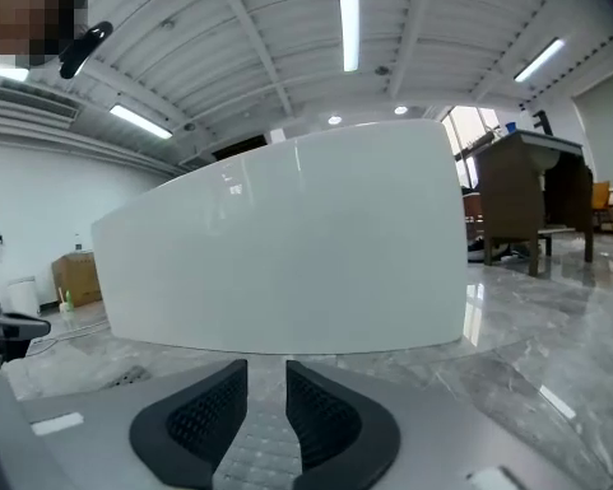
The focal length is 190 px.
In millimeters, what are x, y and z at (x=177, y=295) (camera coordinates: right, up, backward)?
(-374, -147, -472)

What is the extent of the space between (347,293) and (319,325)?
0.324 feet

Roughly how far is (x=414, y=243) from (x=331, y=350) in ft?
0.997

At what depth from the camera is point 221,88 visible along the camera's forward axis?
7.267ft

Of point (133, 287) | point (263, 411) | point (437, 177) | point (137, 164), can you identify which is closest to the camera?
point (263, 411)

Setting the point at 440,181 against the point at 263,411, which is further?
the point at 440,181

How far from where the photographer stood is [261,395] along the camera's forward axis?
0.301 meters

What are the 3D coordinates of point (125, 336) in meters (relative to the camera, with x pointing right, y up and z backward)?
(-0.730, -0.373, -0.522)

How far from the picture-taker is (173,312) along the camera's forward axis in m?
0.477

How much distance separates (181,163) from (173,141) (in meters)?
0.523

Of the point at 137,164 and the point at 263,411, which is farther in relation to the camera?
the point at 137,164

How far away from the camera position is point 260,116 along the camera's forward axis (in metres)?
3.088

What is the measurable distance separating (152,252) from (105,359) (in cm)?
42.3

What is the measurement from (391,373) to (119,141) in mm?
4415

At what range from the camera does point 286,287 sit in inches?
17.06

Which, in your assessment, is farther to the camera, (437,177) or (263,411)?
(437,177)

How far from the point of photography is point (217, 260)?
45.1 centimetres

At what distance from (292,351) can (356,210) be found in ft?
1.192

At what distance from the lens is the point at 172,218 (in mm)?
465

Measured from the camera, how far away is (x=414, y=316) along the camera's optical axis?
0.404 metres

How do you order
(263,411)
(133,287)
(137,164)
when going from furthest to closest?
(137,164) → (133,287) → (263,411)

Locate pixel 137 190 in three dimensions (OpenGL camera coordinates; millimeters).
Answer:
(-3195, 1155, -2803)

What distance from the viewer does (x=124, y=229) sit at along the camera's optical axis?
1.619 ft
